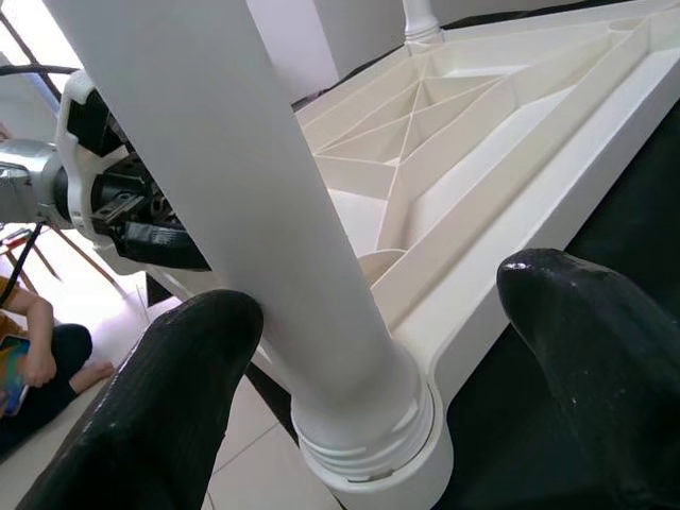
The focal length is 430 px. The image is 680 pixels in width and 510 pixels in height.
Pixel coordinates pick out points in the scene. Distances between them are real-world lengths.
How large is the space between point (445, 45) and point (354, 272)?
42.5 cm

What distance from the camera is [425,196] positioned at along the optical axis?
0.904ft

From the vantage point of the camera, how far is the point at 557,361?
78mm

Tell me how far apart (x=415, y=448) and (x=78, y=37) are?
0.423 ft

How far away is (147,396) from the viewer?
6.0cm

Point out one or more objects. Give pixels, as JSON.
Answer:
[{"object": "person", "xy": [32, 351]}]

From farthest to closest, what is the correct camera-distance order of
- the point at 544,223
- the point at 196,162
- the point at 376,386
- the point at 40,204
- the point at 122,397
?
the point at 40,204 → the point at 544,223 → the point at 376,386 → the point at 196,162 → the point at 122,397

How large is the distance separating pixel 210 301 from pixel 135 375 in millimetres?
23

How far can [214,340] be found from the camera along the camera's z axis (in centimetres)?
7.7

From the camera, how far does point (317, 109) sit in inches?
16.23

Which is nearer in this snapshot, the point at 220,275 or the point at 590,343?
the point at 590,343

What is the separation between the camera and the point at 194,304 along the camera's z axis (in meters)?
0.08

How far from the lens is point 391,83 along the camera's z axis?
446 millimetres

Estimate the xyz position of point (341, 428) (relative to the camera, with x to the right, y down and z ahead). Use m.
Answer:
(0.000, 0.053, 0.127)

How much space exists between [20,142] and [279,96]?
10.90 inches

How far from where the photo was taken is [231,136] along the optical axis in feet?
0.27

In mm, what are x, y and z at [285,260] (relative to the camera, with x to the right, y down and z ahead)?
(-12, 2, 95)

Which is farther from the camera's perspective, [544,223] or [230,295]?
[544,223]
